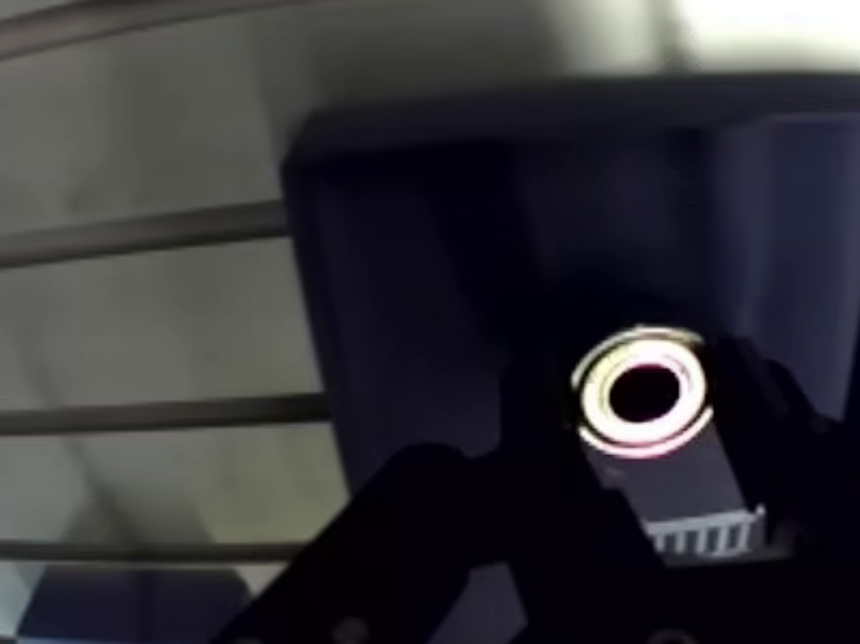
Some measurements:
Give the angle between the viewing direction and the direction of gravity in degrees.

30

